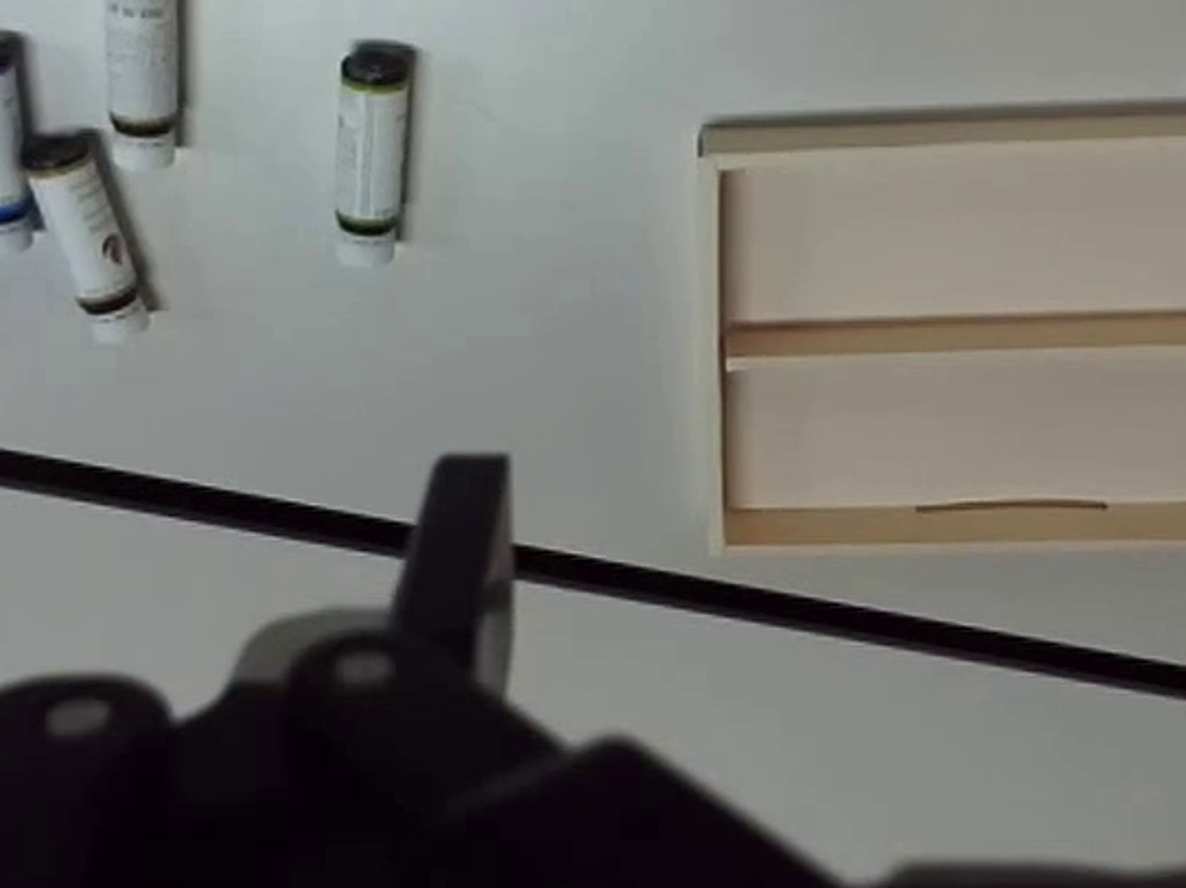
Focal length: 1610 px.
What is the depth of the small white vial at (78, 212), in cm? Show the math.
True size ≈ 8.5 cm
Edges: (52, 135), (122, 342)
Size in pixels = √((122 - 52)² + (342 - 135)²) = 219 px
Depth = focal length · true size / size in pixels = 1610 · 8.5 / 219 = 62.5 cm
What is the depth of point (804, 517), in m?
0.670
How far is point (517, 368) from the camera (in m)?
0.645
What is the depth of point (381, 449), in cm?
66.5
